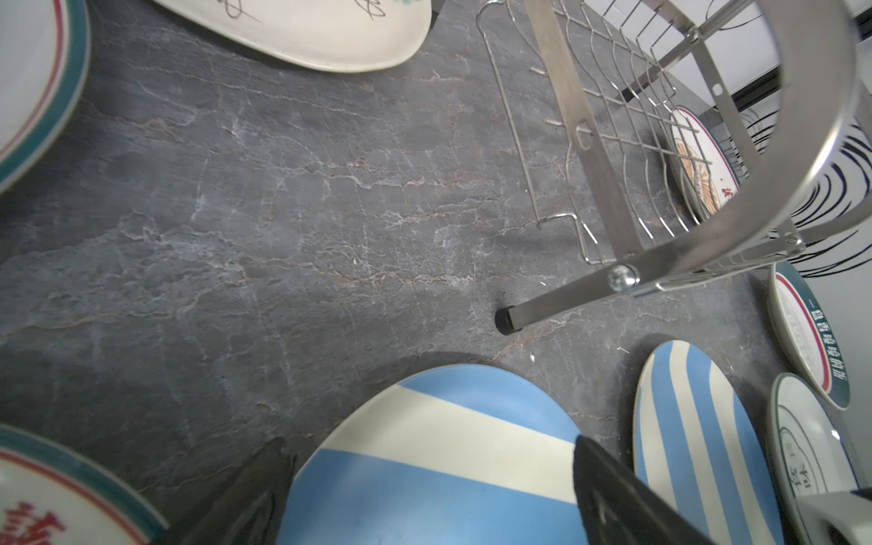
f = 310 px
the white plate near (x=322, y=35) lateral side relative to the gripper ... left
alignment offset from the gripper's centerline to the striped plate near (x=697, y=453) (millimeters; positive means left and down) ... [-220, 146]
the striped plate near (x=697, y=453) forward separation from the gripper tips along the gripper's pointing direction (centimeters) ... 10.0
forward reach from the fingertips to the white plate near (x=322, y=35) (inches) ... 6.1
